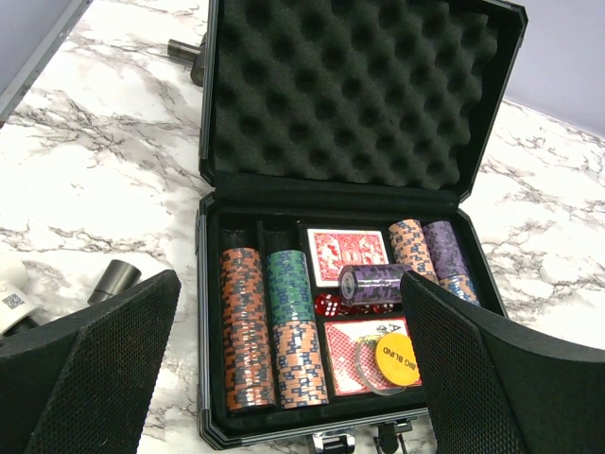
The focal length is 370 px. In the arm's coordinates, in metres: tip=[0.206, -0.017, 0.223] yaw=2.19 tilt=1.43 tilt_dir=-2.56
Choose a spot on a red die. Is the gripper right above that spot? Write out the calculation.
Red die: at (328, 305)
Going straight down, the gripper lands at: (226, 366)
Offset right in the image ≈ 0.093 m
Offset up in the image ≈ 0.066 m
Image right, in the arm's axes = (cos(yaw), sin(yaw)) = (cos(2.19), sin(2.19)) = (-0.580, 0.814)
Image up, in the arm's axes = (-sin(yaw), cos(yaw)) = (-0.814, -0.580)
Move = offset right · image right + offset up · image up = 0.093 · (-0.580, 0.814) + 0.066 · (-0.814, -0.580) = (-0.108, 0.037) m
Goal = tip + move = (0.206, -0.017) + (-0.108, 0.037) = (0.098, 0.020) m
Length of the move = √((-0.108)² + 0.037²) = 0.114 m
Lined up (within 0.02 m)? 0.114 ≥ 0.02, so no
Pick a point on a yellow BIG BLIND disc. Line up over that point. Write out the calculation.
Yellow BIG BLIND disc: at (395, 359)
Going straight down, the gripper lands at: (226, 366)
Offset right in the image ≈ 0.152 m
Offset up in the image ≈ 0.015 m
Image right, in the arm's axes = (cos(yaw), sin(yaw)) = (cos(2.19), sin(2.19)) = (-0.580, 0.814)
Image up, in the arm's axes = (-sin(yaw), cos(yaw)) = (-0.814, -0.580)
Move = offset right · image right + offset up · image up = 0.152 · (-0.580, 0.814) + 0.015 · (-0.814, -0.580) = (-0.100, 0.115) m
Goal = tip + move = (0.206, -0.017) + (-0.100, 0.115) = (0.106, 0.098) m
Length of the move = √((-0.100)² + 0.115²) = 0.152 m
Lined up already (within 0.02 m)? 0.152 ≥ 0.02, so no
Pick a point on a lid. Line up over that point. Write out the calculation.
Lid: at (369, 92)
Going straight down, the gripper lands at: (226, 366)
Offset right in the image ≈ 0.104 m
Offset up in the image ≈ 0.261 m
Image right, in the arm's axes = (cos(yaw), sin(yaw)) = (cos(2.19), sin(2.19)) = (-0.580, 0.814)
Image up, in the arm's axes = (-sin(yaw), cos(yaw)) = (-0.814, -0.580)
Move = offset right · image right + offset up · image up = 0.104 · (-0.580, 0.814) + 0.261 · (-0.814, -0.580) = (-0.273, -0.067) m
Goal = tip + move = (0.206, -0.017) + (-0.273, -0.067) = (-0.067, -0.084) m
Length of the move = √((-0.273)² + (-0.067)²) = 0.281 m
Lined up already (within 0.02 m)? 0.281 ≥ 0.02, so no
